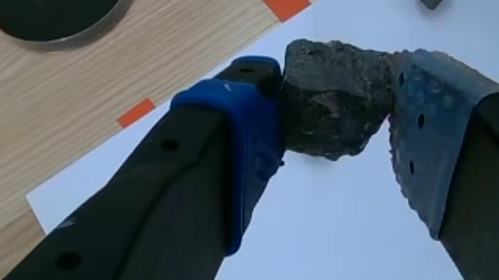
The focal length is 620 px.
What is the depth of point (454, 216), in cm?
12.2
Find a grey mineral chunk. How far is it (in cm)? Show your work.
Position in the image: (337, 99)
Endpoints: (334, 159), (340, 43)
Size in the image = sqrt((340 - 334)**2 + (159 - 43)**2) = 116 px
Physical size ~ 2.7 cm
Distance from the camera = focal length * physical size / size in the image = 620 * 2.7 / 116 = 14.4 cm
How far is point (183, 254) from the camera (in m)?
0.10
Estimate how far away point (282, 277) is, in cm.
27.5
